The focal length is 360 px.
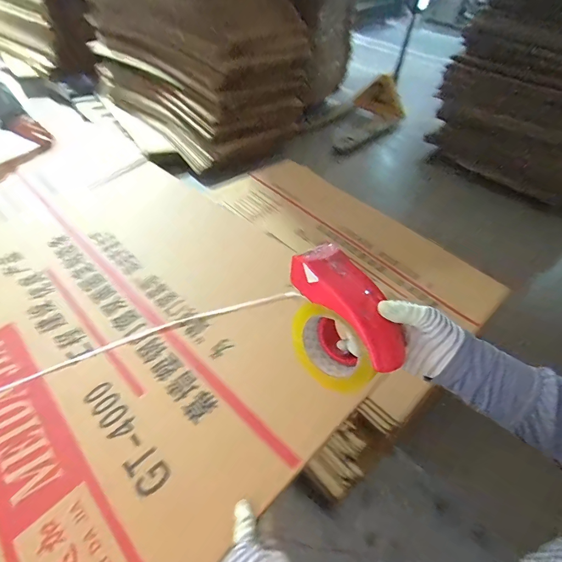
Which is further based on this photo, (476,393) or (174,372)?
(174,372)

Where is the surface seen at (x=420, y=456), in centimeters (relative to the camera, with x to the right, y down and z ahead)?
(55.0, 69.3, 142.2)

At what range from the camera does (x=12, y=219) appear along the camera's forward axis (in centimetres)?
101.7

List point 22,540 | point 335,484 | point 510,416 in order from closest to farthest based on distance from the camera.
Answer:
point 510,416 < point 22,540 < point 335,484

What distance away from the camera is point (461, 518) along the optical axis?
1.294 m

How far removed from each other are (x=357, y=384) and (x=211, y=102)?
2551 millimetres

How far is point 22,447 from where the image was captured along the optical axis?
0.566 meters

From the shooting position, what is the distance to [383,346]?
1.273 ft

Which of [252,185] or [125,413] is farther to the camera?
[252,185]

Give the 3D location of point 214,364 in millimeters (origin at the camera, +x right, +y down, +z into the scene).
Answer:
(-120, 150, 647)

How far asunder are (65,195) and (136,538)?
997 mm

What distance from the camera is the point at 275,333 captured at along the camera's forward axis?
26.14 inches

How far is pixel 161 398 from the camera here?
60.8 cm

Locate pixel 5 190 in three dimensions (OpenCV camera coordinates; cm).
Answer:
(-85.4, -28.1, 111.5)

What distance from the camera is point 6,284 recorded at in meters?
0.847

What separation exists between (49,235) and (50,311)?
0.289 m

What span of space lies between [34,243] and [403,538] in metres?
1.526

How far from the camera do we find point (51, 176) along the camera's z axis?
1182 mm

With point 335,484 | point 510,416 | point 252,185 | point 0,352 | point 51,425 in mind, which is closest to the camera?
point 510,416

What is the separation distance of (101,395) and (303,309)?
0.404m

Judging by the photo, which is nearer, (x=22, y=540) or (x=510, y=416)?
(x=510, y=416)

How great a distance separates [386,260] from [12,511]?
154.2 centimetres

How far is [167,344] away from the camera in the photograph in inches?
26.42
